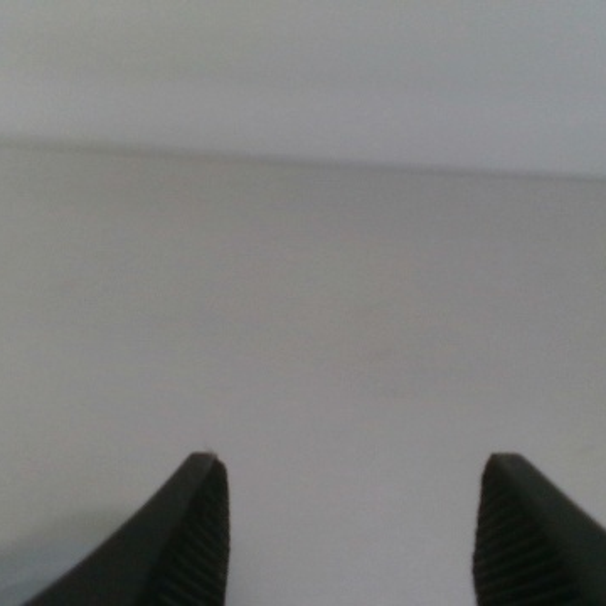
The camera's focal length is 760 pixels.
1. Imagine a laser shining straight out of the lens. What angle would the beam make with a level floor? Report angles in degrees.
52
